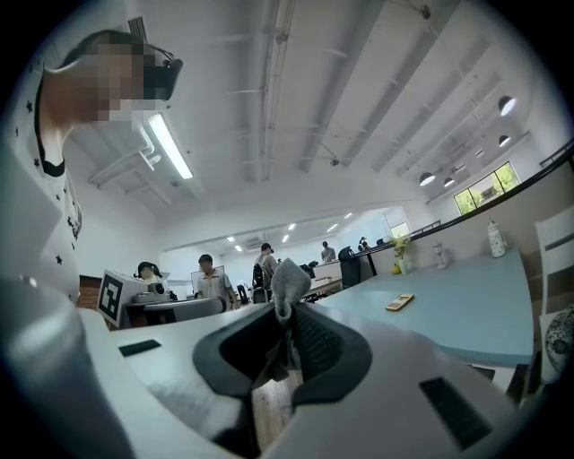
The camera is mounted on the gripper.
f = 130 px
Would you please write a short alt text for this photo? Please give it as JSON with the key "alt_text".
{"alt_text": "Fisheye view from a gripper in a bright open workspace, with a light blue tabletop on the right and people in the background"}
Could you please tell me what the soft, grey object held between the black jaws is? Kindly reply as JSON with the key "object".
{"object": "a piece of grey cloth"}
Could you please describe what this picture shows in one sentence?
A wide fisheye view shows a black-jawed gripper holding a grey cloth in a white-ceilinged workspace, with a person wearing a headset close by on the left, a light blue table on the right and several people further back.
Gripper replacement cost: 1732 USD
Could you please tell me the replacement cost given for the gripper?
1732 USD
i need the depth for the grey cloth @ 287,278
0.10 m
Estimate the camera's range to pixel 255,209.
3.05 m
